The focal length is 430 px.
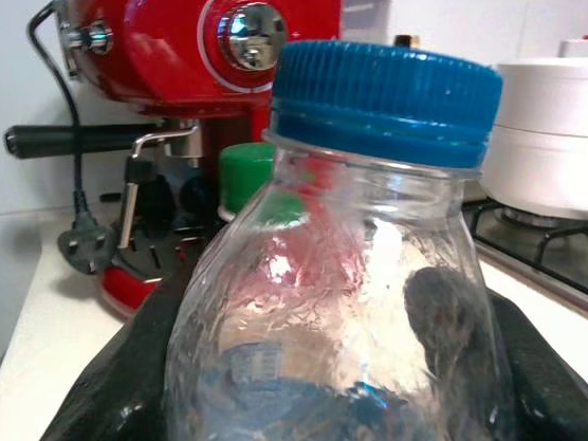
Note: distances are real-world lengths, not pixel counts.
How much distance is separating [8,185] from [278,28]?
0.372 m

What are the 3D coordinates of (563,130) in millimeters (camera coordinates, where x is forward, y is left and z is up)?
(450, -277, 93)

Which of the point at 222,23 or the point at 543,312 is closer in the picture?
the point at 222,23

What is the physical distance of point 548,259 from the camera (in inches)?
17.29

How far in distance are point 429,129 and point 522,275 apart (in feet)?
1.456

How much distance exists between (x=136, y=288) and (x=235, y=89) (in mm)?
172

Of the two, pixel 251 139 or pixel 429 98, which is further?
pixel 251 139

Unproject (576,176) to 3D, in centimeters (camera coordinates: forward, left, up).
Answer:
(45.4, -29.4, 4.6)

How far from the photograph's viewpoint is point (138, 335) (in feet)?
0.223

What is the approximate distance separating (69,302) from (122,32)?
244 mm

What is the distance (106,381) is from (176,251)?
34.1 cm

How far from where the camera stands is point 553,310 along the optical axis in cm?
38.2

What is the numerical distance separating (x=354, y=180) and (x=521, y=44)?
29.03 inches

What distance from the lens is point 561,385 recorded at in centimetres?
6.3

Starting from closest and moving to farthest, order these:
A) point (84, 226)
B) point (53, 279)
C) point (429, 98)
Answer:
point (429, 98)
point (84, 226)
point (53, 279)

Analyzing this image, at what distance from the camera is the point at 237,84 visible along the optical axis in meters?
0.299

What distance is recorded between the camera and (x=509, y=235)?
49.6cm

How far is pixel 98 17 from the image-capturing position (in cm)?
28.6

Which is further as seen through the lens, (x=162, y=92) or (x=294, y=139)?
(x=162, y=92)

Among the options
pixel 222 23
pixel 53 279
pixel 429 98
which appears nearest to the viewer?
pixel 429 98

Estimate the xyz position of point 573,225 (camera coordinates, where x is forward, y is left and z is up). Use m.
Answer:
(0.477, -0.306, -0.006)

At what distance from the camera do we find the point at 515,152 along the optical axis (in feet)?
1.620

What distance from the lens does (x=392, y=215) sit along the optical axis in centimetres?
6.5
